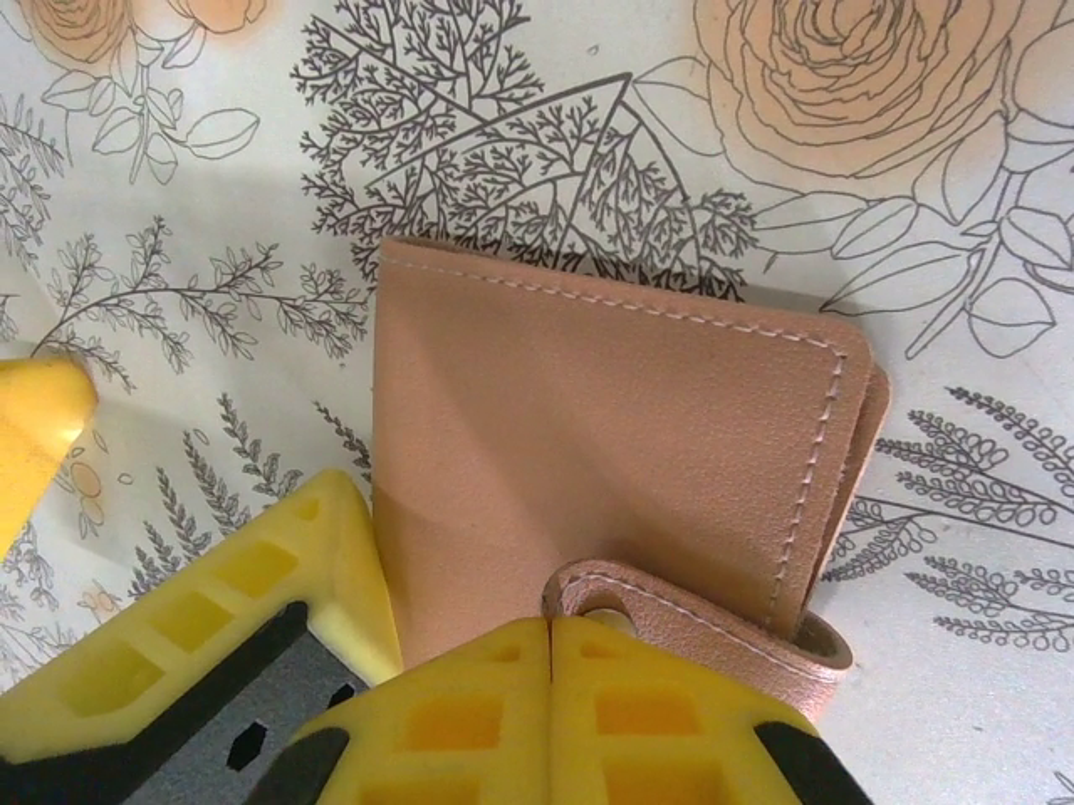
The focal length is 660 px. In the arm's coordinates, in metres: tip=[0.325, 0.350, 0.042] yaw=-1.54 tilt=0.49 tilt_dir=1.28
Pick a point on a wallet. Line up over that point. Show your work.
Wallet: pixel (598, 443)
Where the gripper would land: (575, 617)
Gap right in the image ≈ 0.001 m
Gap up in the image ≈ 0.026 m
Image right, in the arm's axes = (cos(yaw), sin(yaw)) = (cos(-1.54), sin(-1.54)) = (0.031, -1.000)
Image up, in the arm's axes = (-sin(yaw), cos(yaw)) = (1.000, 0.031)
Move = gap right × image right + gap up × image up = 0.001 × (0.031, -1.000) + 0.026 × (1.000, 0.031) = (0.026, 0.000) m
Target = tip + move = (0.325, 0.350) + (0.026, 0.000) = (0.351, 0.350) m
Length of the move = √(0.026² + 0.000²) = 0.026 m
Lined up before the move (within 0.02 m)? 0.026 ≥ 0.02, so no
